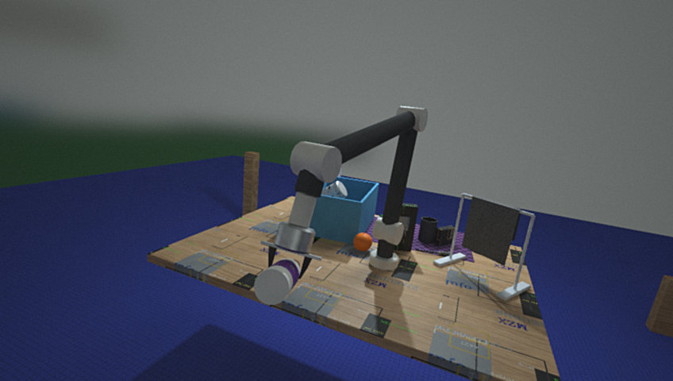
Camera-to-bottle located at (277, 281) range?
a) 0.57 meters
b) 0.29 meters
a

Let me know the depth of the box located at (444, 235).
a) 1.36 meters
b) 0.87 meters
a

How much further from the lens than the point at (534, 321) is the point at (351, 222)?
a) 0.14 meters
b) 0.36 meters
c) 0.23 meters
b

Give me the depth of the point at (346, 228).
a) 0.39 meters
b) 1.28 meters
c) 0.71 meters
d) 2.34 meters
b

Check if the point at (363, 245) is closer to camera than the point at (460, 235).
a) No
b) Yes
b

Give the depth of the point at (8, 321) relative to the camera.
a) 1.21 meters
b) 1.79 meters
b

